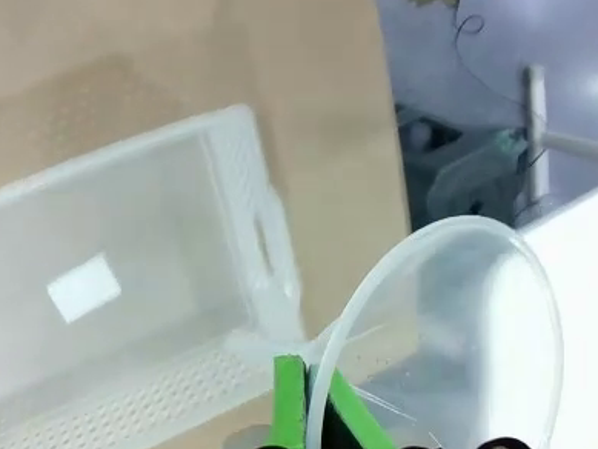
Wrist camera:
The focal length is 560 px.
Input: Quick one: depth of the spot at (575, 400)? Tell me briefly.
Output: I'd say 84.2cm.
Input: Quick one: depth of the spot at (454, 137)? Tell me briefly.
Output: I'd say 136.6cm.
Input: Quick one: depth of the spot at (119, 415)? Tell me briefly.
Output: I'd say 41.4cm.
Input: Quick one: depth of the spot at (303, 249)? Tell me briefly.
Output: I'd say 49.5cm.
